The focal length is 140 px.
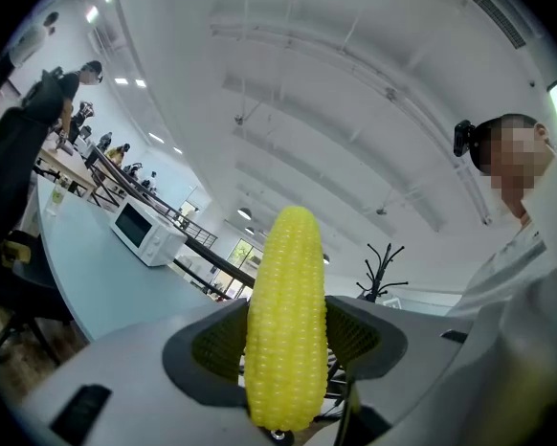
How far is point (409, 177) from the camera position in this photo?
1991mm

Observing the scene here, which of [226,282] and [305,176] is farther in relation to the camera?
[226,282]

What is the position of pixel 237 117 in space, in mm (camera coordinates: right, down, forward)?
(-682, -1755, 2077)

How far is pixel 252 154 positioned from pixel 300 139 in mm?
1743

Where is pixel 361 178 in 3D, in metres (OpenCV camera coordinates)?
(1.729, -0.948, 2.732)

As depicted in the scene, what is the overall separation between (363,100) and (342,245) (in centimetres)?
476.2

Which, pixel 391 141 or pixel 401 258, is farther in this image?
pixel 401 258

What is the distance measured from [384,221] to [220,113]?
15.572 feet

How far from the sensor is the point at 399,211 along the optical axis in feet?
8.757

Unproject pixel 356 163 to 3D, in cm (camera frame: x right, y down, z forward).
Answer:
(150.3, -117.5, 250.4)

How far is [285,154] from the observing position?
11.176ft

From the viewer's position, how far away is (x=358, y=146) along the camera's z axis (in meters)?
2.182

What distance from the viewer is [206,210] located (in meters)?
5.506

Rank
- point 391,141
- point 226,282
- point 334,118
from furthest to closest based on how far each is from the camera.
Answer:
point 226,282, point 334,118, point 391,141

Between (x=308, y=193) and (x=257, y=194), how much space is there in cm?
226.1

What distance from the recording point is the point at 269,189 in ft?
16.190

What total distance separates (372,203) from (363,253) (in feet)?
8.270

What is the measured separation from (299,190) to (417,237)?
3497 mm

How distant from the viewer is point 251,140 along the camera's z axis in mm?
3518

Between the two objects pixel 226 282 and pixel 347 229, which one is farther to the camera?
pixel 226 282

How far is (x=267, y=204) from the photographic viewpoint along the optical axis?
583.2 cm

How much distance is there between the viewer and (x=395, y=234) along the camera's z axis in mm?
3252

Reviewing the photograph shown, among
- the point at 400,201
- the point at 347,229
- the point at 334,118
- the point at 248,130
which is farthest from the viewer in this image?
the point at 347,229
